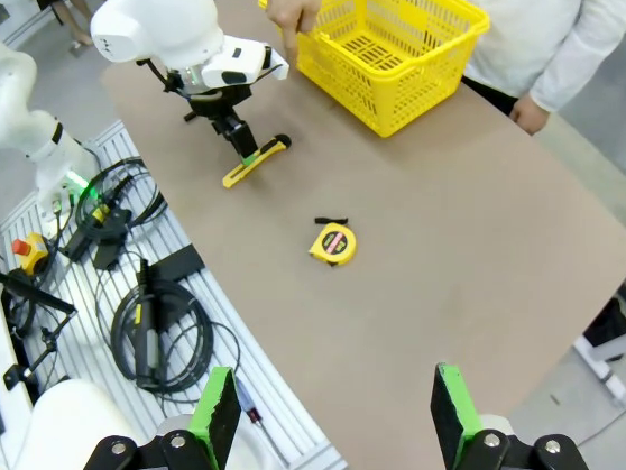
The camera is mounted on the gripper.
As seen in the photo, which lies farther from the camera: the yellow box-cutter knife at (255, 160) or the point at (535, 138)?
=> point at (535, 138)
Less than 30 centimeters between the lens and the yellow basket at (420, 88)? (yes/no)
=> No.
From the camera's point of view, is the point at (395, 211) or the point at (535, 402) farther away?
=> point at (535, 402)
From the camera's point of view, which is nearer: the point at (157, 112) or the point at (255, 314)?
=> point at (255, 314)
Give the depth of the round yellow tape measure at (333, 242) relative to the camera. (in centimetres) No need to be exact. Leave out the unit.
=> 63
The yellow basket at (420, 88) from the round yellow tape measure at (333, 242), distance, in centimetres? No need to be exact. Leave out the unit.
=> 29
Is the point at (544, 48) further back in the scene than the point at (623, 102)? (yes/no)
=> No.
